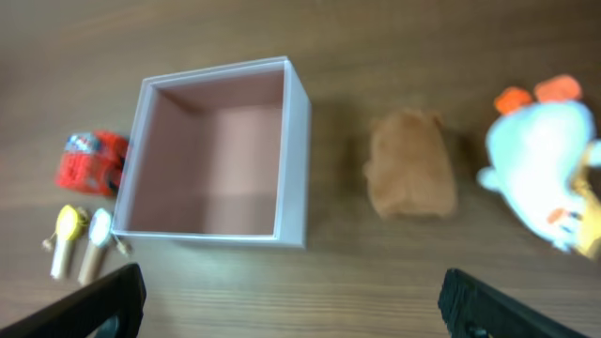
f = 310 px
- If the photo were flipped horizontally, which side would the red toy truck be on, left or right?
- Right.
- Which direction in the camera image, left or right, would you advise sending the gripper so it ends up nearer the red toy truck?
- Left.
